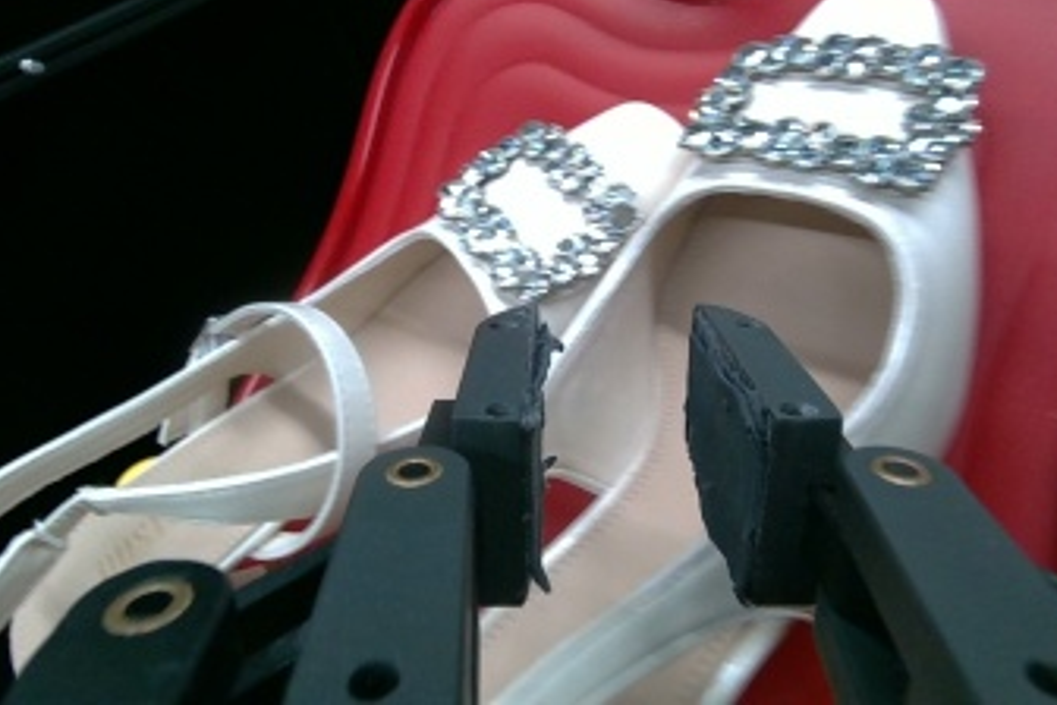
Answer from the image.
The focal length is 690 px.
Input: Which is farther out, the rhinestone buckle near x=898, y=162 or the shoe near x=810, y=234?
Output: the shoe
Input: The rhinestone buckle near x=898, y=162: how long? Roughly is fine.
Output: approx. 58 millimetres
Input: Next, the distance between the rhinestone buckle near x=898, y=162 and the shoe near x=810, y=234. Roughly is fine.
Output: approx. 38 millimetres
